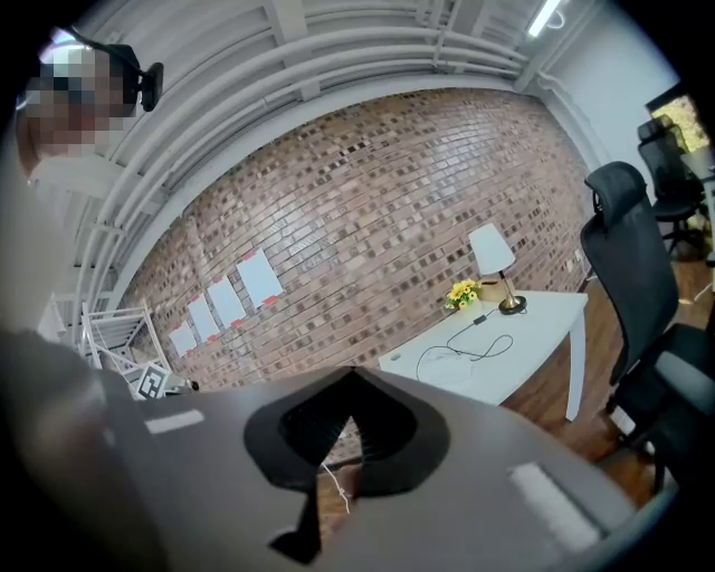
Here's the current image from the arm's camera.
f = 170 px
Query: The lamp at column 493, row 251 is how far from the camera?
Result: 53.5 cm
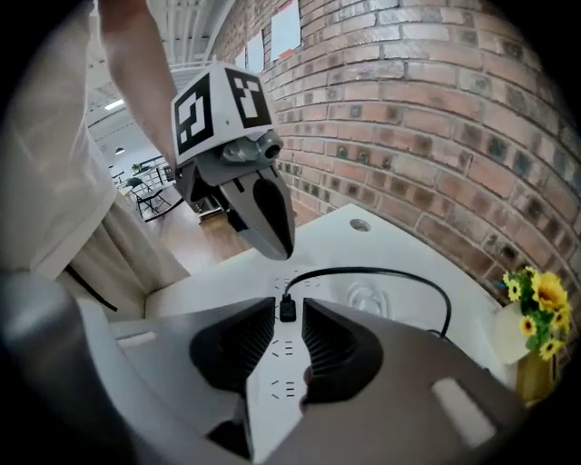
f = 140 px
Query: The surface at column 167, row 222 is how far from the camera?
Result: 178.0 cm
